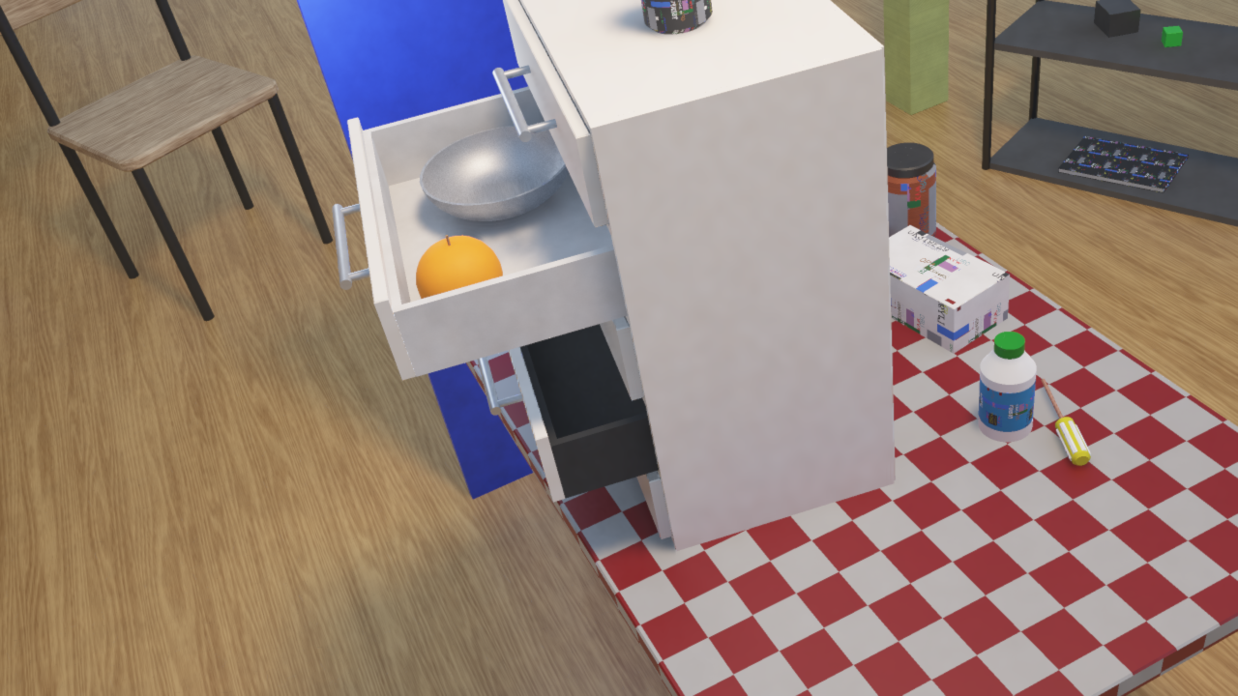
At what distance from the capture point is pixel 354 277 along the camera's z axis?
106.4 centimetres

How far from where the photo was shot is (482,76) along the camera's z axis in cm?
178.2

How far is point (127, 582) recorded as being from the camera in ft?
7.223

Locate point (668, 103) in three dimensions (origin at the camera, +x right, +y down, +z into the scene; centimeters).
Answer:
(3.9, -19.1, 90.5)

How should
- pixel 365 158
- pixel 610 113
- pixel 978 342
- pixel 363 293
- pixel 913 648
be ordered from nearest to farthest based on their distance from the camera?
1. pixel 610 113
2. pixel 913 648
3. pixel 365 158
4. pixel 978 342
5. pixel 363 293

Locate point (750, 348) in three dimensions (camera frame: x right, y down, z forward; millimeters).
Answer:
(120, 0, 1062)

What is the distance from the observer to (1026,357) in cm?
119.2

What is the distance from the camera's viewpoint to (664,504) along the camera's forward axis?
1.169 meters

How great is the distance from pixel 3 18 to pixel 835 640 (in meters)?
2.483

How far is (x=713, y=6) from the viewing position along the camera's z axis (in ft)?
3.415

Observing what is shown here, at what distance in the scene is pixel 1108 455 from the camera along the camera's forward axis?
3.934 ft

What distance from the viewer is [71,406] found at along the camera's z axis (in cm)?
268.5

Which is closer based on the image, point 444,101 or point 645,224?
point 645,224

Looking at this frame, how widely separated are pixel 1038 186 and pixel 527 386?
1.967 metres

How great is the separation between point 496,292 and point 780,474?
0.371 m

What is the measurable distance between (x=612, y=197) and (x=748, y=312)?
18.3 centimetres
